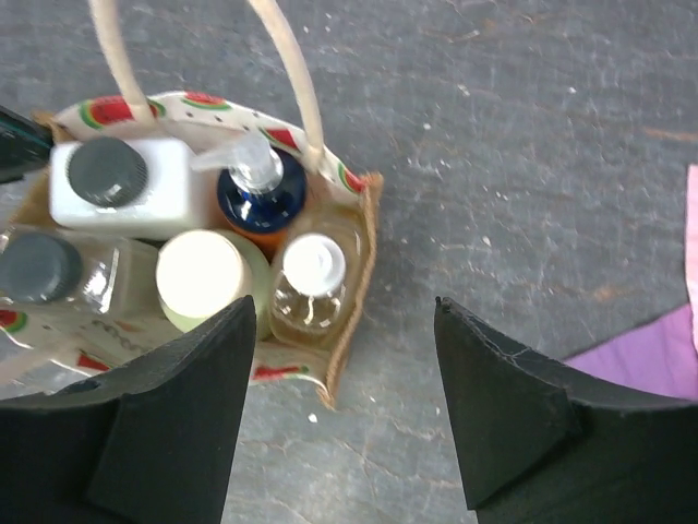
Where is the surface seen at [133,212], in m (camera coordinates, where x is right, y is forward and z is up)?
(-0.114, 0.224, 0.027)

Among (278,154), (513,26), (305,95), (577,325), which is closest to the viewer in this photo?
(305,95)

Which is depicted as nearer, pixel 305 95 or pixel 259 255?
pixel 305 95

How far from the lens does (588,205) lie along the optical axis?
1.324ft

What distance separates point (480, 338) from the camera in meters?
0.104

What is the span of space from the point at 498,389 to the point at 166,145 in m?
0.213

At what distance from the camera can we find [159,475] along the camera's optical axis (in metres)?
0.074

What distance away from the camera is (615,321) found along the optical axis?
15.45 inches

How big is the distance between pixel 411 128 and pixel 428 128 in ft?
0.052

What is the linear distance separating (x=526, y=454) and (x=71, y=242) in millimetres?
229

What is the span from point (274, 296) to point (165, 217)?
72mm

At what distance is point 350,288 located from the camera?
229 mm

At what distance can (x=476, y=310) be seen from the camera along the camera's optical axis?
38.9cm

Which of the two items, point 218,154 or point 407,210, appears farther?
point 407,210

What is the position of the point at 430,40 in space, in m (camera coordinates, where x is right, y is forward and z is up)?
(0.080, 0.416, 0.219)

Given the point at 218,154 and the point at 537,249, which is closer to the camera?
the point at 218,154

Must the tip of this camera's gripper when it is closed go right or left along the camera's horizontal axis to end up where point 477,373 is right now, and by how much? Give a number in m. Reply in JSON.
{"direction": "right", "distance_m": 0.032}

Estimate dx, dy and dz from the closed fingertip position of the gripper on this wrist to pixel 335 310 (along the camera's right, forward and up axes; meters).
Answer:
(-0.005, 0.079, -0.008)

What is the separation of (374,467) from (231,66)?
1.291 ft

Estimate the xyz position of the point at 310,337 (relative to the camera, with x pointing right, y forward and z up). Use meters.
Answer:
(-0.022, 0.243, -0.042)

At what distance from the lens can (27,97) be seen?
396 millimetres

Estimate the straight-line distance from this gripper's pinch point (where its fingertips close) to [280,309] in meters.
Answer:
0.094

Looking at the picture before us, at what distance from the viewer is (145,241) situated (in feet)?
0.815

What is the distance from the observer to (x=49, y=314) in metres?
0.223

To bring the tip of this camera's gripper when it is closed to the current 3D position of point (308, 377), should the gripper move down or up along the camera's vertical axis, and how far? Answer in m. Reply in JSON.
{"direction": "down", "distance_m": 0.044}

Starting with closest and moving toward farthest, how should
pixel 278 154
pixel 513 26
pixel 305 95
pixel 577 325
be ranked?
1. pixel 305 95
2. pixel 278 154
3. pixel 577 325
4. pixel 513 26

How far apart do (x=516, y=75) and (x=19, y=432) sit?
1.532 feet
